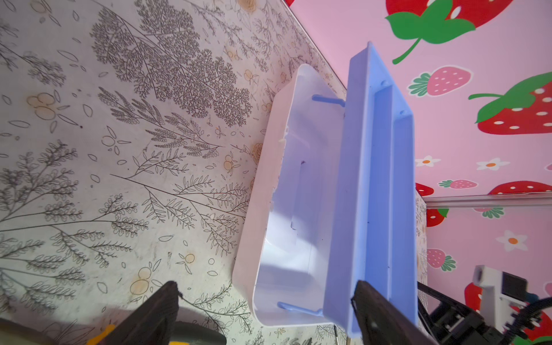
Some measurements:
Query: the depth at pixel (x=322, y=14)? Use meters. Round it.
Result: 0.35 meters.
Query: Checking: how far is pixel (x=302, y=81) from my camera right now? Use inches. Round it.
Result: 10 inches.
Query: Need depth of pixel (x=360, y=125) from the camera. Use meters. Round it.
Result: 0.16 meters.
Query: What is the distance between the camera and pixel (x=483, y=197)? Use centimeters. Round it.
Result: 67 centimeters.
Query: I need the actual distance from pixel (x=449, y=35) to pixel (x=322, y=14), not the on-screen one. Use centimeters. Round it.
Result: 22 centimeters.
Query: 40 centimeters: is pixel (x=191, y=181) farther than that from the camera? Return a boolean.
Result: False
